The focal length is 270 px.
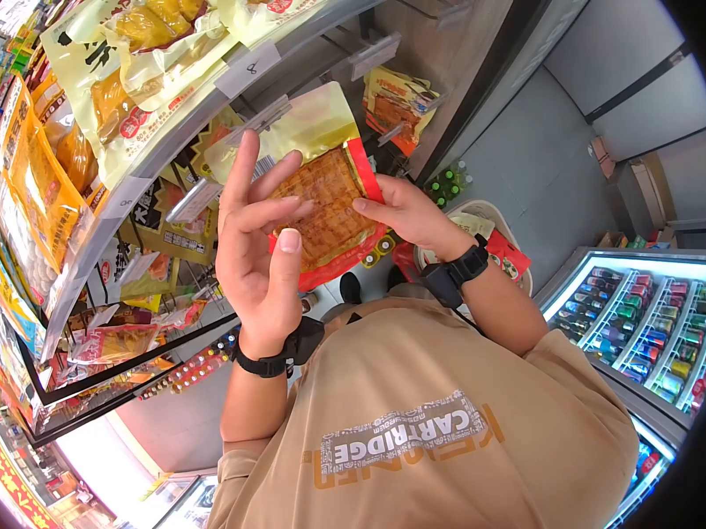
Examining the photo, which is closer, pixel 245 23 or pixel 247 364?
pixel 245 23

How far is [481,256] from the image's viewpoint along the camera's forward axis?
0.340m

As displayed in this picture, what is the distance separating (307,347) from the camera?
0.311m

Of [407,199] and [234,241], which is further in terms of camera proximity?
[407,199]

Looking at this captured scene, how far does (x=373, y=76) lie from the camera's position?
519mm

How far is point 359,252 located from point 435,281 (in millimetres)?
124

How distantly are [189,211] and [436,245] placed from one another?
0.983ft

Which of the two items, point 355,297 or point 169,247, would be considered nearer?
point 169,247

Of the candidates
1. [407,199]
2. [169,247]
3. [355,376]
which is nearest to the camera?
[355,376]

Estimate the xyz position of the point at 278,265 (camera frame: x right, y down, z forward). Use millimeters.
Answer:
(-55, 1, 195)

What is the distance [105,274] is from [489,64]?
75.2cm

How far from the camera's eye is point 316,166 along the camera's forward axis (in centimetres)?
31.4

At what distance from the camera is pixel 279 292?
0.195m

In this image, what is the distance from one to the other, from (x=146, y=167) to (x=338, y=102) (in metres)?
0.216

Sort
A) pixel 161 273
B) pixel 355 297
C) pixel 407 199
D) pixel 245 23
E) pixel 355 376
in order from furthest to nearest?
pixel 355 297 > pixel 161 273 > pixel 407 199 > pixel 355 376 > pixel 245 23

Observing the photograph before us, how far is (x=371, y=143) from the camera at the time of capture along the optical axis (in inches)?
43.17

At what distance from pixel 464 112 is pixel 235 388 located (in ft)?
2.169

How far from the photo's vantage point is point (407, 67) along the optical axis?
1.765 ft

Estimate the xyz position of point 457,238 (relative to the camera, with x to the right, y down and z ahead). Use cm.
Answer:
(13.9, -3.2, 34.0)

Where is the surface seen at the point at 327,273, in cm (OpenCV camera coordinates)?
(-3.9, 1.4, 40.3)

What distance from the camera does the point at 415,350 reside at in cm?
30.2

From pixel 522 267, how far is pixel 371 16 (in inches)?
32.28

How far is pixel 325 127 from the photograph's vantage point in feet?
0.934
